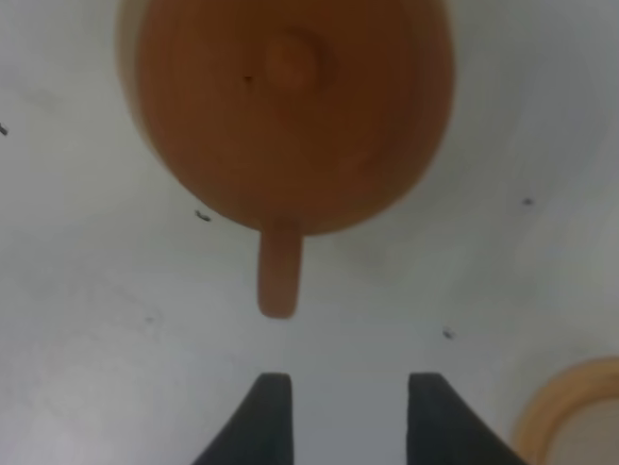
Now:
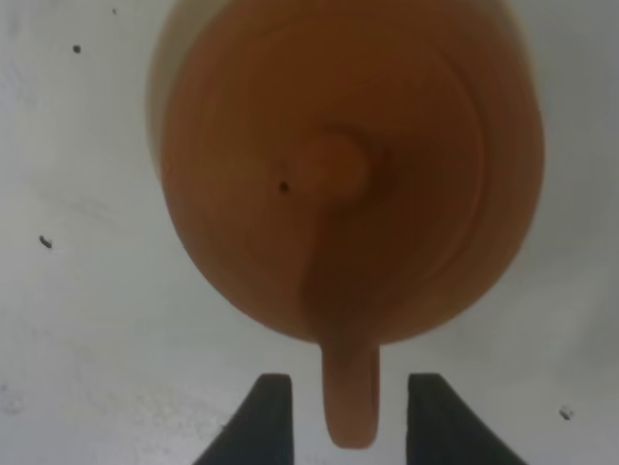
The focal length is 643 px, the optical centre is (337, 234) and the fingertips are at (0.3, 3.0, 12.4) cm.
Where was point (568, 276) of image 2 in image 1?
[462, 211]
